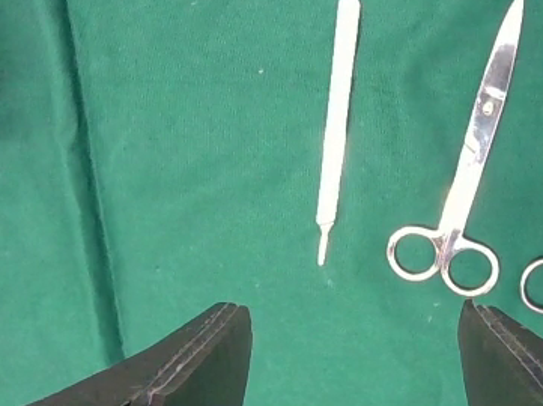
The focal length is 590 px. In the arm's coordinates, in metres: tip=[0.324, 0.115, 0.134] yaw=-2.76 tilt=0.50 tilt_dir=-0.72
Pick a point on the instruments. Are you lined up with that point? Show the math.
Instruments: at (468, 178)
Where the gripper would land: (416, 162)
Offset right in the picture ≈ 0.024 m
Offset up in the picture ≈ -0.005 m
Picture right, in the arm's axes = (cos(yaw), sin(yaw)) = (cos(-2.76), sin(-2.76)) = (-0.928, -0.372)
Picture up, in the arm's axes = (-sin(yaw), cos(yaw)) = (0.372, -0.928)
Move = offset right × picture right + offset up × picture up = 0.024 × (-0.928, -0.372) + (-0.005) × (0.372, -0.928) = (-0.024, -0.004) m
New position = tip + move = (0.324, 0.115) + (-0.024, -0.004) = (0.300, 0.111) m
Distance to move = √((-0.024)² + (-0.004)²) = 0.024 m
Lined up (within 0.02 m)? 0.024 ≥ 0.02, so no
